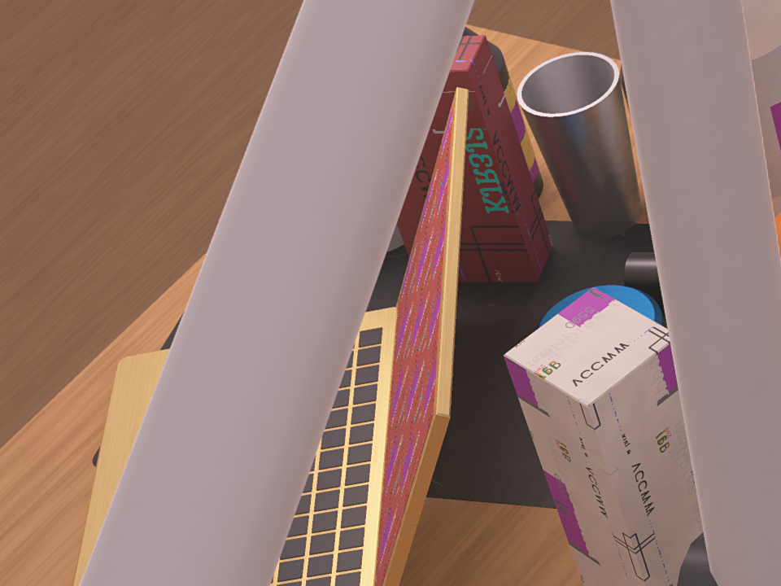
Input: Is the gap between the camera and the surface at 454,239 smaller than 200 cm? Return JSON.
Output: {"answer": true}
Input: Which has the lower depth value, the surface at 109,553 or the surface at 473,154? Return JSON.
Output: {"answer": "surface at 109,553"}
Input: I want the one farther from the camera, the cup at pixel 585,140 or the surface at 764,314. Return JSON.
Output: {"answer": "cup at pixel 585,140"}
Input: Estimate the distance from the camera to the surface at 411,581. (in cm) Return JSON.
Output: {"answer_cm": 164}
Input: Would the surface at 356,500 be more than 96 cm from the camera in this shot? Return JSON.
Output: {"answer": true}
Input: From where this photo was taken, how far away is the surface at 588,114? (in cm) Return JSON.
Output: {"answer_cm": 176}
Input: What distance separates the cup at pixel 585,140 from the surface at 588,114? (in cm) Return JSON.
Output: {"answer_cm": 2}
Input: What is the Euclidean distance between the surface at 454,239 and the surface at 356,500? (in cm) Return JSON.
Output: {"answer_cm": 20}
